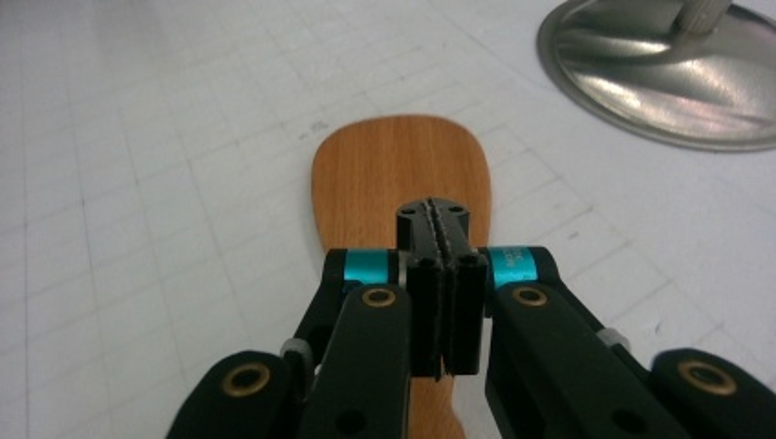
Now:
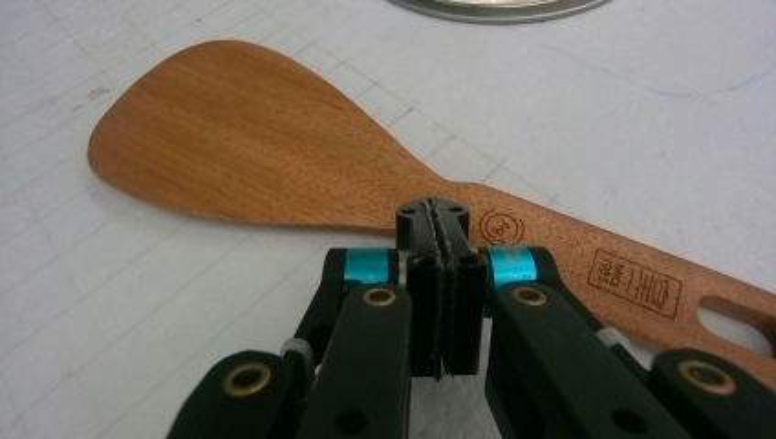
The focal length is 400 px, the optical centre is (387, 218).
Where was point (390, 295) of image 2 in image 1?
on the gripper
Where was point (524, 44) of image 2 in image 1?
[697, 171]
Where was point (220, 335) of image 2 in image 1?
hidden
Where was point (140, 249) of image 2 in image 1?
hidden
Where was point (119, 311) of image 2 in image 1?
hidden
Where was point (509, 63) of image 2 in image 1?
[682, 186]
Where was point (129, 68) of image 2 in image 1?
[344, 110]
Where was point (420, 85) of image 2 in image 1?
[599, 187]
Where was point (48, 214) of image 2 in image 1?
[282, 225]
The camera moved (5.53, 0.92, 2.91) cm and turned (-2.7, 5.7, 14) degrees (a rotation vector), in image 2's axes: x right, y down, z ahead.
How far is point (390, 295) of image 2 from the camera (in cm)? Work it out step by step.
Same point in image 1: it moves with the camera, so can't triangulate
Depth by eye ≈ 6.5 cm
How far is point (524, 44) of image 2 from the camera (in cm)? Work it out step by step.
Same point in image 1: (697, 171)
Lens distortion: small
With the camera's turn undone = (697, 171) rotated by (2.7, -5.7, -14) degrees = (620, 91)
Shift in x = 620 − 524 = 96 px
Pixels from centre = 620 − 387 = 233 px
Depth = (focal length × move right − pixels from centre × move ahead) ÷ shift = (400 × 5.53 − 233 × 2.91) ÷ 96 = (2212 − 678.03) ÷ 96 = 1533.97 ÷ 96 = 16.0 cm
